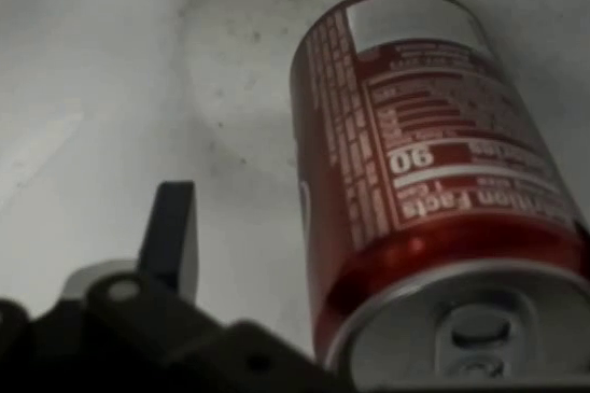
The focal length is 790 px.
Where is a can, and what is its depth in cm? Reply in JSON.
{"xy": [461, 278], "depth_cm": 13.2}
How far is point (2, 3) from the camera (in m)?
0.138
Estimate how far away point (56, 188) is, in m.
0.200
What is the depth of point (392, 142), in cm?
15.3
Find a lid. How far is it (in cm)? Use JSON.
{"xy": [480, 321], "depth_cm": 13.7}
